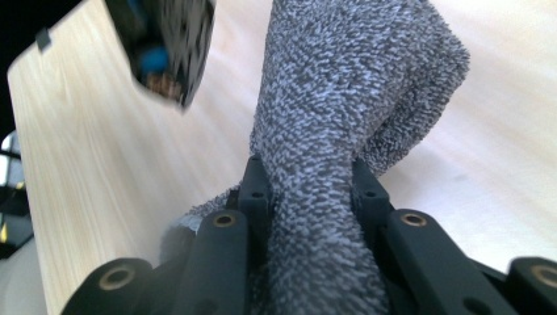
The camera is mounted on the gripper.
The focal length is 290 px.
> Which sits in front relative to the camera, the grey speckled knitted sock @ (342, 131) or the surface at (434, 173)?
The grey speckled knitted sock @ (342, 131) is closest.
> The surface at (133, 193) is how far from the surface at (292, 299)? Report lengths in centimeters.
About 21.4 centimeters apart.
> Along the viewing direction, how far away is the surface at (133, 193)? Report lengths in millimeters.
Estimated at 237 millimeters.
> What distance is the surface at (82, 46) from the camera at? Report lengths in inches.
Close to 14.3 inches.
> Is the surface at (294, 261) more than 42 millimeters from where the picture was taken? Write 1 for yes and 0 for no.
1
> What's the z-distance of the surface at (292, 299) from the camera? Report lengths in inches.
2.5 inches.
